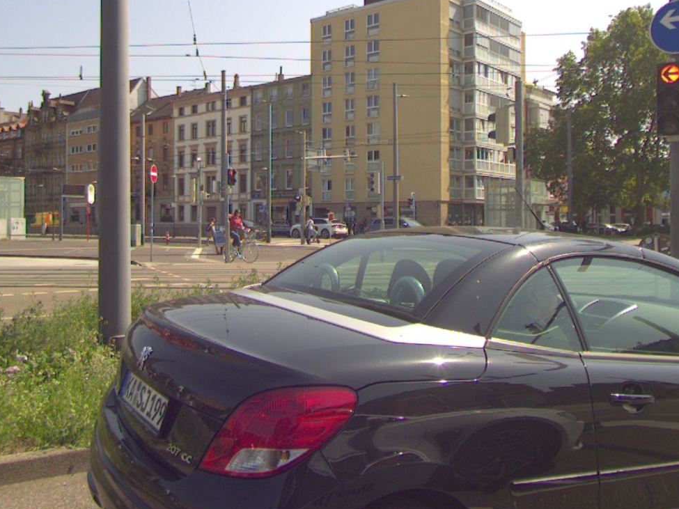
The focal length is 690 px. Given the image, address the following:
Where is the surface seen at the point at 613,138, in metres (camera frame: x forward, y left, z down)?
(73.13, -27.53, -11.48)

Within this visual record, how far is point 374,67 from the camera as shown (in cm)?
6950

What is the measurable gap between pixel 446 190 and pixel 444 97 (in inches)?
338

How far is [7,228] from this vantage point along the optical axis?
4406 cm

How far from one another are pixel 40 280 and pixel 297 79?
64218mm

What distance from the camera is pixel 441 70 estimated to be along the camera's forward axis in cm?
6647

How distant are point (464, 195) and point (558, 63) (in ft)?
51.2

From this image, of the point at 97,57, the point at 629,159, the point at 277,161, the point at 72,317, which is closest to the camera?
the point at 97,57

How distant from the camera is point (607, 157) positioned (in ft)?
220

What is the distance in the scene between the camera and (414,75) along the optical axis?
6703 centimetres

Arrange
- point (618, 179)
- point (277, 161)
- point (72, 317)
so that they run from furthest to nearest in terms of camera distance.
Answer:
point (277, 161)
point (618, 179)
point (72, 317)

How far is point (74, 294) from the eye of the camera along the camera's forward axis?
24.8 feet

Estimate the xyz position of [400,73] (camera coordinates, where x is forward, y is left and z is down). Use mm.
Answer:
(67828, -5997, -17149)

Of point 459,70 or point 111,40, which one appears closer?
point 111,40

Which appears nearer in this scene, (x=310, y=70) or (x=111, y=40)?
(x=111, y=40)

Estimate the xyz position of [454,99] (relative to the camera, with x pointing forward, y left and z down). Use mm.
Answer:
(69007, -11224, -14759)

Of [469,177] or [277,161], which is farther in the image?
[277,161]

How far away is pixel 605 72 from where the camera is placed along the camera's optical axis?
214ft

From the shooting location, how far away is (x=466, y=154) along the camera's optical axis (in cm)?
6944

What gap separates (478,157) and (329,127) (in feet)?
51.0

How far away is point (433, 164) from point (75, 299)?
60.6 metres

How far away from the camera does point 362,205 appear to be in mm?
71297

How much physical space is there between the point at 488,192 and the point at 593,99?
21.1 m
